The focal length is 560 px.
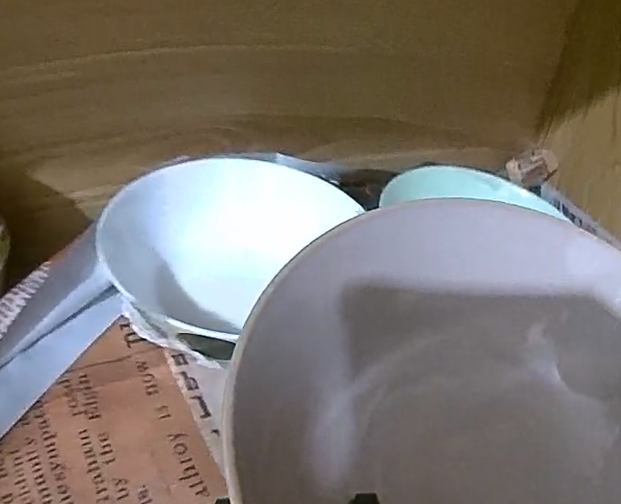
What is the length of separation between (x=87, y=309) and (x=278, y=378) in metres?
0.179

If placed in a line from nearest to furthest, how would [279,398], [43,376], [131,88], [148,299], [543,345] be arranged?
[279,398] → [543,345] → [43,376] → [148,299] → [131,88]

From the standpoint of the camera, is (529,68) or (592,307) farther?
(529,68)

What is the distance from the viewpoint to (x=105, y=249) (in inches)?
10.16

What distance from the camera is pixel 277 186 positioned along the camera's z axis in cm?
33.5

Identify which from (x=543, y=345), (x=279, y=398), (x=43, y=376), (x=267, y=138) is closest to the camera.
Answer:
(x=279, y=398)

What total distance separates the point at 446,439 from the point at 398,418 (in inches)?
0.70

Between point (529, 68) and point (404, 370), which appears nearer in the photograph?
point (404, 370)

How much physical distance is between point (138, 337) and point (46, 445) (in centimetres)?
7.6

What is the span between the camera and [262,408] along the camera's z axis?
0.425 ft

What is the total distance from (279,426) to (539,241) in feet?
0.354

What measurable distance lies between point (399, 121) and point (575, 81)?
155 millimetres

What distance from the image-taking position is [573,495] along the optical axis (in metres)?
0.157

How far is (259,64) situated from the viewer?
33.5cm

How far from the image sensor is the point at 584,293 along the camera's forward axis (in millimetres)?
178

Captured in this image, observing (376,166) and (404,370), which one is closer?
(404,370)

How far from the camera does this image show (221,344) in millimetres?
235

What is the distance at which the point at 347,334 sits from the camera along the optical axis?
162mm

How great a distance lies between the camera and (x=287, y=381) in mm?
141

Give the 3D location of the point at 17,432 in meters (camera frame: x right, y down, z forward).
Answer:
(-0.135, 0.077, 0.221)

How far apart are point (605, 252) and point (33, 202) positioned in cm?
30.8

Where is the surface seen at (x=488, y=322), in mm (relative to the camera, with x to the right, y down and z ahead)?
(60, 22, 182)

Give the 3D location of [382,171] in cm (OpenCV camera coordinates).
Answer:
(5.3, -6.1, 41.2)
